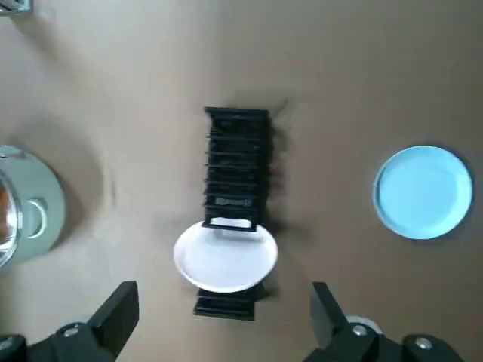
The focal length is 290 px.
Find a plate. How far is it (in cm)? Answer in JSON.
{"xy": [422, 192], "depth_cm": 58.4}
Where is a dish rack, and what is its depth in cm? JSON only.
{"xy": [236, 151], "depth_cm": 57.6}
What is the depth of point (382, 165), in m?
0.589
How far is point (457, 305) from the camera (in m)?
0.597
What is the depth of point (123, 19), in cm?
61.2
